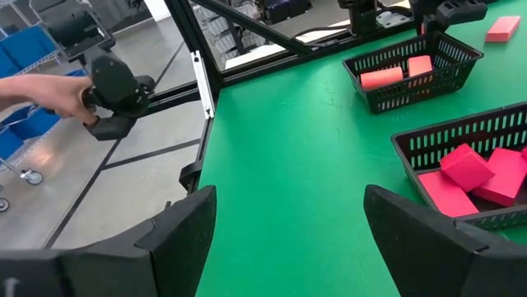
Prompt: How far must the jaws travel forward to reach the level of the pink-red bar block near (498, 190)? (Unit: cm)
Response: roughly 11.3 cm

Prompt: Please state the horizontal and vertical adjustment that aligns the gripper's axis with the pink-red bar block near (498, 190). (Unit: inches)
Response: right by 7.8 in and down by 2.4 in

